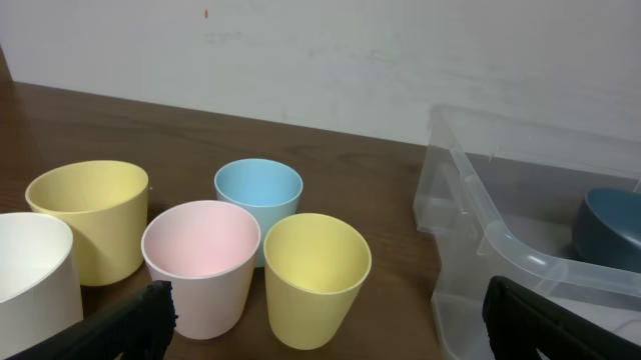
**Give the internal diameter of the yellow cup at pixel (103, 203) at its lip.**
Around 7.2 centimetres

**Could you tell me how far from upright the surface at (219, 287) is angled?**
Around 7 degrees

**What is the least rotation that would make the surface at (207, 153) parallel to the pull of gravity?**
Around 90 degrees

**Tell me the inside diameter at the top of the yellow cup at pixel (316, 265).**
Around 7.1 centimetres

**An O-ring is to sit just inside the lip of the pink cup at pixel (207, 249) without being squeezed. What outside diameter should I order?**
Around 7.0 centimetres

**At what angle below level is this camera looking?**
Around 33 degrees

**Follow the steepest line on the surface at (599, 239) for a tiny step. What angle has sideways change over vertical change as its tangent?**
Around 2 degrees

